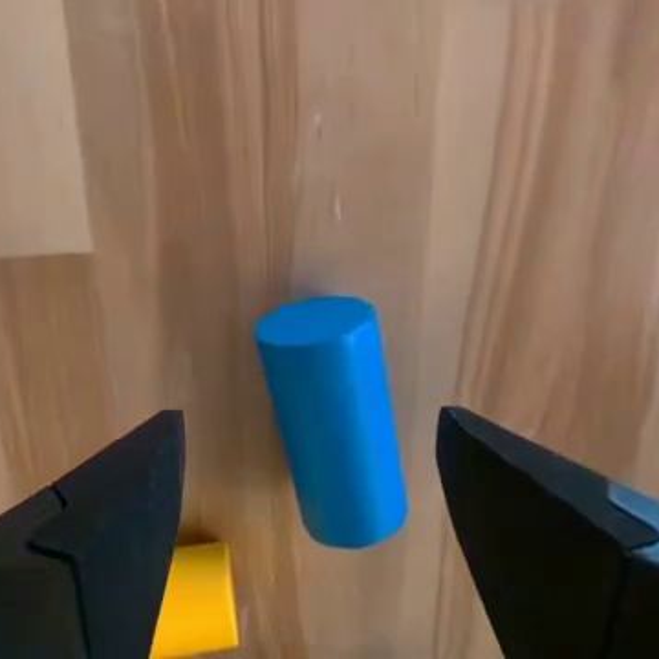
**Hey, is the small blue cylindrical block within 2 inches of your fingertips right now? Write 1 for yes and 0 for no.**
1

